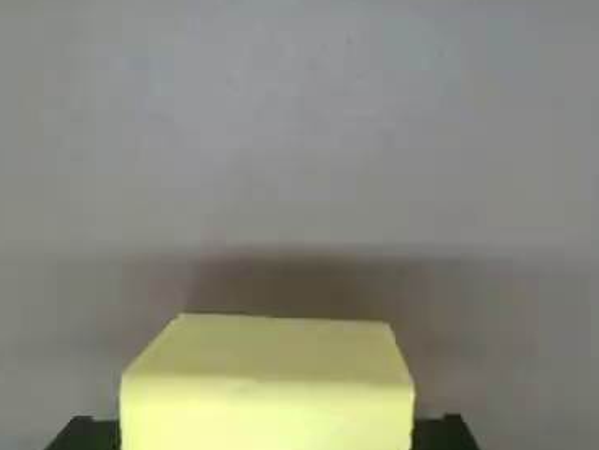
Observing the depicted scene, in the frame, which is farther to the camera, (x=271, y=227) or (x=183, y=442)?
(x=271, y=227)

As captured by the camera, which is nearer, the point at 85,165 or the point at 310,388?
the point at 310,388

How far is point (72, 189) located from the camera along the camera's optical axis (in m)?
0.184

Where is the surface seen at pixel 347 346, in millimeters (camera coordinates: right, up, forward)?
(12, -29, 152)

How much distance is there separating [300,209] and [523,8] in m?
0.085

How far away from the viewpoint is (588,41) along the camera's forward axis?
17.7 centimetres

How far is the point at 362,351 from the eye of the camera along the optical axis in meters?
0.146

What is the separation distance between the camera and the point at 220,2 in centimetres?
17.9

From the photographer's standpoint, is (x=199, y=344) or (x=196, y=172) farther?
(x=196, y=172)

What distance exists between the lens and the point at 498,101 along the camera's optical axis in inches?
7.05

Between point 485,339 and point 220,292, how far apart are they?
7.9 cm

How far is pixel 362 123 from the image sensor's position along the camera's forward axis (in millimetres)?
181

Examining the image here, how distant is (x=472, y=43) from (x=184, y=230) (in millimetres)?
98

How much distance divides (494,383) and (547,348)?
0.062 ft

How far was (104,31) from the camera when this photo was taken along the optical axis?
0.181 metres

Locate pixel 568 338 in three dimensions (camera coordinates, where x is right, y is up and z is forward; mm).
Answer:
(80, -34, 184)

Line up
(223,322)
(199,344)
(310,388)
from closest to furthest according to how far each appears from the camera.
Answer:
1. (310,388)
2. (199,344)
3. (223,322)

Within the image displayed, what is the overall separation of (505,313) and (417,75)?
0.074 meters

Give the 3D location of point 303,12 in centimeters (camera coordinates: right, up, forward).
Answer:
(0.1, 6.0, 17.9)

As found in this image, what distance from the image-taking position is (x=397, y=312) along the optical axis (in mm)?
185

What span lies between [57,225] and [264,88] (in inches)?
2.85

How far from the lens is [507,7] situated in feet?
0.581

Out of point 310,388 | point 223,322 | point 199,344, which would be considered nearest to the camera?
point 310,388
